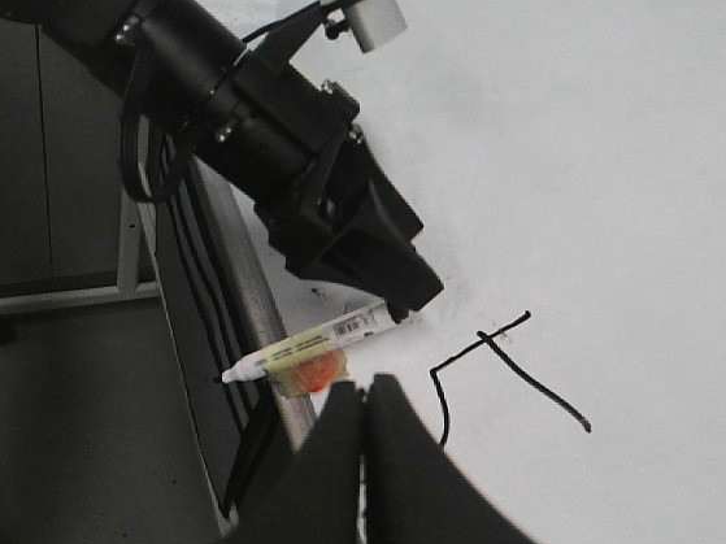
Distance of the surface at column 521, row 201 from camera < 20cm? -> No
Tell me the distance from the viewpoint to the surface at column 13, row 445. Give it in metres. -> 1.202m
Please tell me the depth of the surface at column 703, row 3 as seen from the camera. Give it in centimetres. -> 35.4cm
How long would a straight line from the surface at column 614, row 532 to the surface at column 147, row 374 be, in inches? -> 47.7in
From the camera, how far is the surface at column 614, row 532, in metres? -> 0.285m
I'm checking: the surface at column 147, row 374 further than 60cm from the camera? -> Yes
